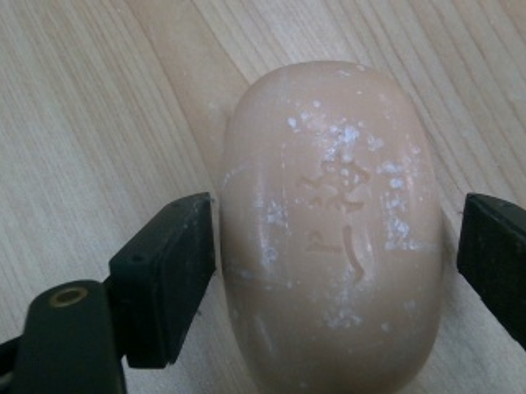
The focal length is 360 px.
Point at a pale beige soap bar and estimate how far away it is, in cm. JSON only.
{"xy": [331, 220], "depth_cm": 7.8}
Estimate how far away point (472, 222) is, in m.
0.085
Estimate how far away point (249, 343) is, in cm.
7.4
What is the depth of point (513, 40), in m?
0.120
